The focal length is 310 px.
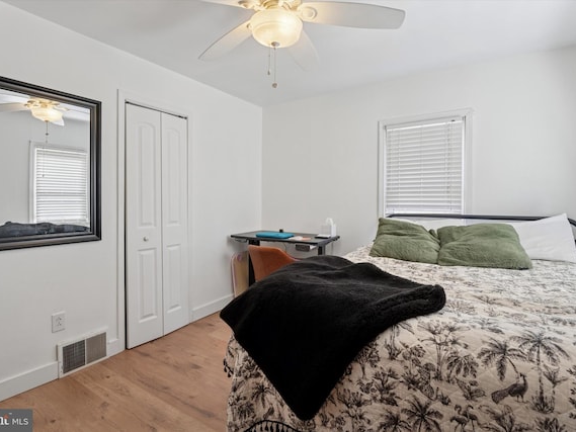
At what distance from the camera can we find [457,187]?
2.88m

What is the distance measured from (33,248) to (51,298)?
374 mm

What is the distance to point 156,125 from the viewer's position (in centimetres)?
277

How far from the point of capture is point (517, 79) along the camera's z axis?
8.55 ft

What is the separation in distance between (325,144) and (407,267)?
78.1 inches

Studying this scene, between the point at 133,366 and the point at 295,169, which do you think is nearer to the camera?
the point at 133,366

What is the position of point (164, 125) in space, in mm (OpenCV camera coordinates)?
(-1150, -839, 2842)

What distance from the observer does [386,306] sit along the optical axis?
1077 millimetres

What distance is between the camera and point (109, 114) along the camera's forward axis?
243 cm

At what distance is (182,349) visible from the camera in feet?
8.42

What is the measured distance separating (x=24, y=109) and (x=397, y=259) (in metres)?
2.76

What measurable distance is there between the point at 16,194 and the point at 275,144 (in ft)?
8.79

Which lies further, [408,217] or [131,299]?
[408,217]

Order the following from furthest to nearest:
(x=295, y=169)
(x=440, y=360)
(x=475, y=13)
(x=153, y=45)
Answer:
(x=295, y=169), (x=153, y=45), (x=475, y=13), (x=440, y=360)

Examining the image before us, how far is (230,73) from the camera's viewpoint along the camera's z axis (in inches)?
116

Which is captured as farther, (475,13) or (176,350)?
(176,350)

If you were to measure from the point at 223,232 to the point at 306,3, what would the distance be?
2506mm

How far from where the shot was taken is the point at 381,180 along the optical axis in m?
3.23

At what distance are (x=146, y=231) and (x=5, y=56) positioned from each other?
1.47 meters

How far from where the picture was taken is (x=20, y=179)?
6.55ft

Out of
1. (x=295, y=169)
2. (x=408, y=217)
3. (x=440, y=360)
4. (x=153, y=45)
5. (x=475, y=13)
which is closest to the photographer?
(x=440, y=360)

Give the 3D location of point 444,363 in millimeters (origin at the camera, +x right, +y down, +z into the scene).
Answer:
(460, 433, 899)

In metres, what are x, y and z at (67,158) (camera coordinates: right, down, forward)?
(-1.60, -0.42, 2.20)
